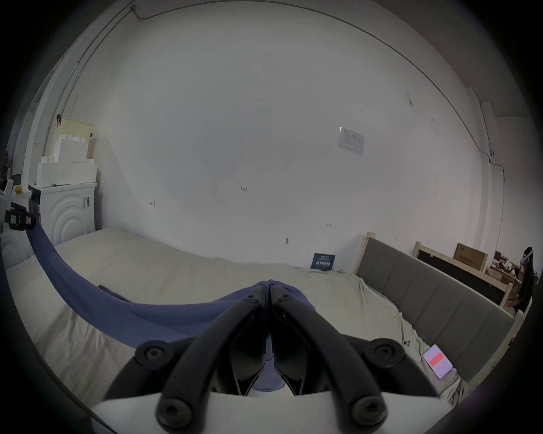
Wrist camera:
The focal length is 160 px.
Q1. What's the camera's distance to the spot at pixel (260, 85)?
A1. Roughly 85.2 centimetres from the viewpoint.

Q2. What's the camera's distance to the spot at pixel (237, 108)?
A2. Roughly 87.1 centimetres from the viewpoint.

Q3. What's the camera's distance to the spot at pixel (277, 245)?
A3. Roughly 105.6 centimetres from the viewpoint.

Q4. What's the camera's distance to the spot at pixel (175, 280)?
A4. Roughly 62.0 centimetres from the viewpoint.

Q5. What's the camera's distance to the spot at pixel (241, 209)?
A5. Roughly 99.1 centimetres from the viewpoint.

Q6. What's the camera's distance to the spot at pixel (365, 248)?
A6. Roughly 103.1 centimetres from the viewpoint.

